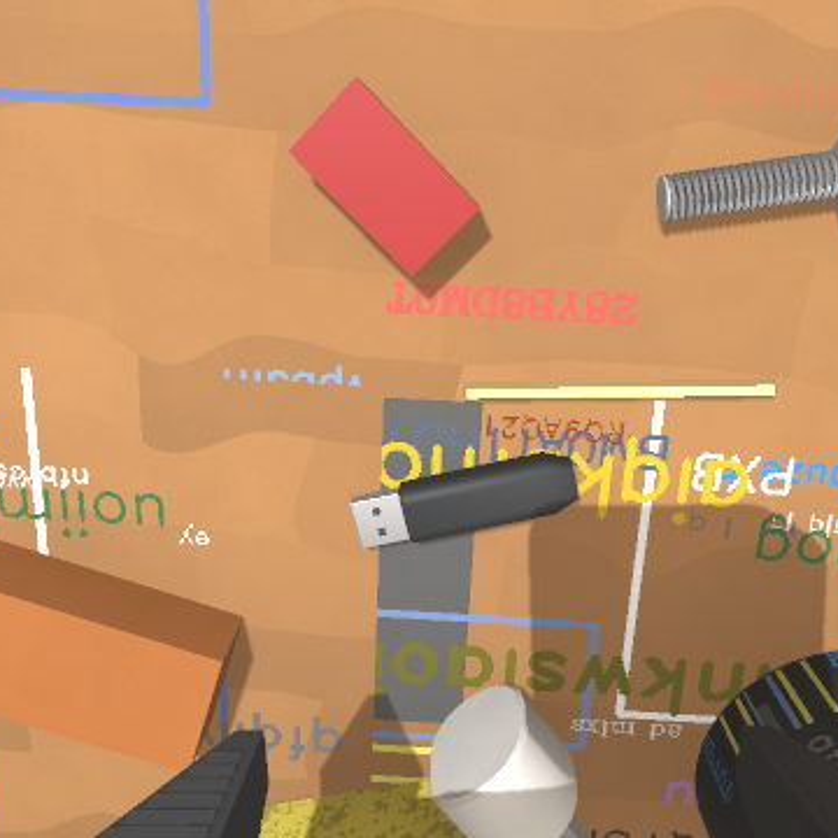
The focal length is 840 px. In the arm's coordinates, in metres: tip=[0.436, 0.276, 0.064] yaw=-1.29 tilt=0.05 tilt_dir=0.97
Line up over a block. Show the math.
Block: pixel (382, 178)
Spot straight below the gripper: (483, 536)
Gap right in the image ≈ -0.020 m
Gap up in the image ≈ 0.086 m
Image right, in the arm's axes = (cos(yaw), sin(yaw)) = (cos(-1.29), sin(-1.29)) = (0.277, -0.961)
Image up, in the arm's axes = (-sin(yaw), cos(yaw)) = (0.961, 0.277)
Move = gap right × image right + gap up × image up = -0.020 × (0.277, -0.961) + 0.086 × (0.961, 0.277) = (0.077, 0.043) m
New position = tip + move = (0.436, 0.276) + (0.077, 0.043) = (0.513, 0.319) m
Distance to move = √(0.077² + 0.043²) = 0.088 m
Already lined up (within 0.02 m)? 0.088 ≥ 0.02, so no
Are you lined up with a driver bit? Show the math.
Driver bit: pixel (620, 389)
Spot straight below the gripper: (483, 536)
Gap right in the image ≈ 0.031 m
Gap up in the image ≈ 0.038 m
Image right, in the arm's axes = (cos(yaw), sin(yaw)) = (cos(-1.29), sin(-1.29)) = (0.277, -0.961)
Image up, in the arm's axes = (-sin(yaw), cos(yaw)) = (0.961, 0.277)
Move = gap right × image right + gap up × image up = 0.031 × (0.277, -0.961) + 0.038 × (0.961, 0.277) = (0.045, -0.019) m
New position = tip + move = (0.436, 0.276) + (0.045, -0.019) = (0.481, 0.257) m
Distance to move = √(0.045² + (-0.019)²) = 0.049 m
Lined up (within 0.02 m)? 0.049 ≥ 0.02, so no
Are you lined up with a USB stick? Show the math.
USB stick: pixel (466, 499)
Spot straight below the gripper: (483, 536)
Gap right in the image ≈ -0.004 m
Gap up in the image ≈ 0.014 m
Image right, in the arm's axes = (cos(yaw), sin(yaw)) = (cos(-1.29), sin(-1.29)) = (0.277, -0.961)
Image up, in the arm's axes = (-sin(yaw), cos(yaw)) = (0.961, 0.277)
Move = gap right × image right + gap up × image up = -0.004 × (0.277, -0.961) + 0.014 × (0.961, 0.277) = (0.012, 0.008) m
New position = tip + move = (0.436, 0.276) + (0.012, 0.008) = (0.448, 0.284) m
Distance to move = √(0.012² + 0.008²) = 0.014 m
Lined up (within 0.02 m)? 0.014 < 0.02, so yes
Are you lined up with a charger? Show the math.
Charger: pixel (503, 769)
Spot straight below the gripper: (483, 536)
Gap right in the image ≈ 0.004 m
Gap up in the image ≈ -0.040 m
Image right, in the arm's axes = (cos(yaw), sin(yaw)) = (cos(-1.29), sin(-1.29)) = (0.277, -0.961)
Image up, in the arm's axes = (-sin(yaw), cos(yaw)) = (0.961, 0.277)
Move = gap right × image right + gap up × image up = 0.004 × (0.277, -0.961) + (-0.040) × (0.961, 0.277) = (-0.037, -0.015) m
New position = tip + move = (0.436, 0.276) + (-0.037, -0.015) = (0.399, 0.261) m
Distance to move = √((-0.037)² + (-0.015)²) = 0.040 m
Lined up (within 0.02 m)? 0.040 ≥ 0.02, so no
